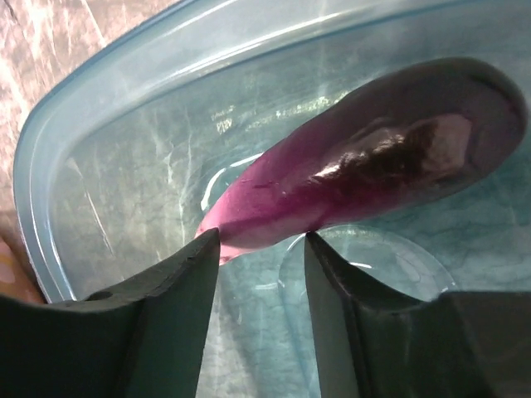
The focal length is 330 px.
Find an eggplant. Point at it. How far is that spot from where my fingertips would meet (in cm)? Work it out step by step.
Where the fingertips would meet: at (260, 237), depth ≈ 14.9 cm
Eggplant: at (423, 132), depth ≈ 9.5 cm
Ahead = object depth − fingertip depth = 9.5 − 14.9 = -5.4 cm
Right of the fingertips ≈ 5.0 cm
Down from the fingertips ≈ -3.7 cm
Straight-line distance = √(ahead² + right² + down²) = √((-5.4)² + 5.0² + (-3.7)²) = 8.2 cm
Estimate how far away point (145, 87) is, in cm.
19.0
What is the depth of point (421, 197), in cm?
10.6
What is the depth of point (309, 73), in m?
0.146
